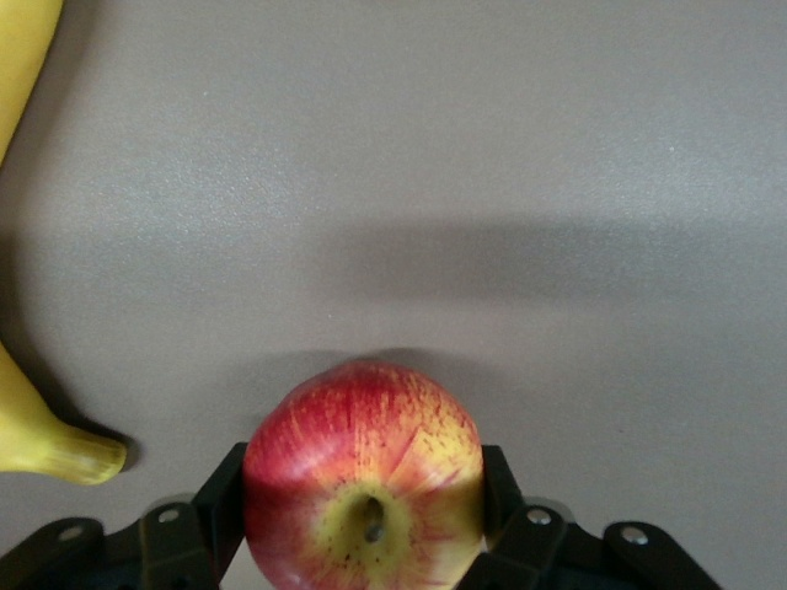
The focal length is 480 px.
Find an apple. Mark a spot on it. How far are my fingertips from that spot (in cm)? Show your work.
Where the fingertips would meet: pixel (367, 480), depth: about 16.4 cm
Apple: pixel (364, 464), depth: about 12.4 cm
Ahead = object depth - fingertip depth = 12.4 - 16.4 = -4.0 cm
Right of the fingertips: about 0.2 cm
Down from the fingertips: about -2.0 cm
Straight-line distance = sqrt(ahead^2 + right^2 + down^2) = sqrt((-4.0)^2 + 0.2^2 + (-2.0)^2) = 4.5 cm
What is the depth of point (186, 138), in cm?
17.0
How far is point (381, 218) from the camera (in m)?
0.176
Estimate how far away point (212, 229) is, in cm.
17.5
